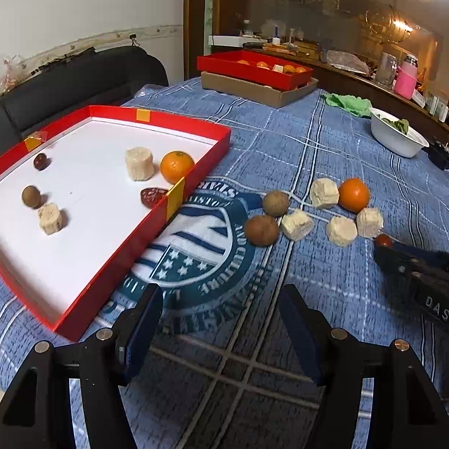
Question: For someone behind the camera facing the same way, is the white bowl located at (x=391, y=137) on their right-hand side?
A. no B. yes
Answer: B.

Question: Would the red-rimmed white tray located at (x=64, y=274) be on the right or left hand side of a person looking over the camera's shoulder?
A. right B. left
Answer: B.

